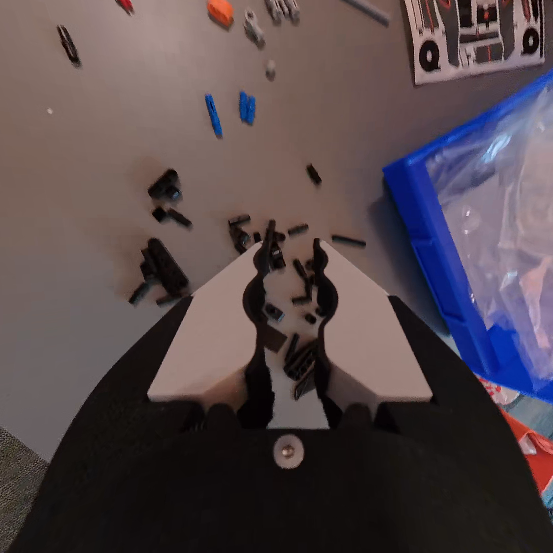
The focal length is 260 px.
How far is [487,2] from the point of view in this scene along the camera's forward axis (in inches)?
8.58

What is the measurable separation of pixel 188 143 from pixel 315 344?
182mm

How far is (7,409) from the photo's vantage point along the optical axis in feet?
0.603

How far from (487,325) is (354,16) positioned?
284 mm

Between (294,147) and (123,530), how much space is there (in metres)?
0.214

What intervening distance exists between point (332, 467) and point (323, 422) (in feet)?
0.738

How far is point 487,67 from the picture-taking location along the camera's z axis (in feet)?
0.747

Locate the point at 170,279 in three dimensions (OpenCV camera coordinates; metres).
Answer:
(-0.072, 0.002, 0.189)

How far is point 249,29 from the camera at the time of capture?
0.179m

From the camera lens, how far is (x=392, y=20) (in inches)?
7.98

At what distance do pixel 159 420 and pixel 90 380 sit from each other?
0.567ft

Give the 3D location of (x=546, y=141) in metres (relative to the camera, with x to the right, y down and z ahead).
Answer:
(0.181, -0.090, 0.163)

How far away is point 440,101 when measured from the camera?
0.736ft

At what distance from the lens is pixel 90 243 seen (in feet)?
0.593

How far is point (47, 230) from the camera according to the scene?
17.4 cm

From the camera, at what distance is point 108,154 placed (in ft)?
0.574

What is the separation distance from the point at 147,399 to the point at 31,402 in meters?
0.186

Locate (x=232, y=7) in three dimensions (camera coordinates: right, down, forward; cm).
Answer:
(-2.9, -18.3, 17.6)
